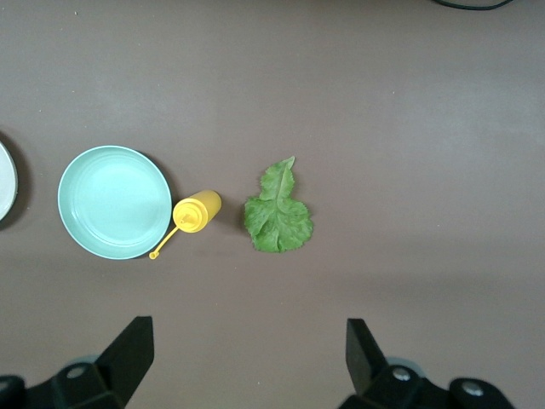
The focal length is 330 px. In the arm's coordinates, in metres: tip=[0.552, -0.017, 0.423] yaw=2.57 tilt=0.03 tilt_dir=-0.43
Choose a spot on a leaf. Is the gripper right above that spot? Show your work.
Leaf: at (278, 225)
Going straight down, the gripper lands at: (272, 212)
Offset right in the picture ≈ 0.011 m
Offset up in the picture ≈ -0.024 m
Picture right, in the arm's axes = (cos(yaw), sin(yaw)) = (cos(2.57), sin(2.57)) = (-0.841, 0.541)
Picture up, in the arm's axes = (-sin(yaw), cos(yaw)) = (-0.541, -0.841)
Move = offset right · picture right + offset up · picture up = 0.011 · (-0.841, 0.541) + (-0.024) · (-0.541, -0.841) = (0.004, 0.026) m
Target = tip + move = (0.552, -0.017) + (0.004, 0.026) = (0.556, 0.009) m
Length of the move = √(0.004² + 0.026²) = 0.026 m
Lined up (within 0.02 m)? 0.026 ≥ 0.02, so no
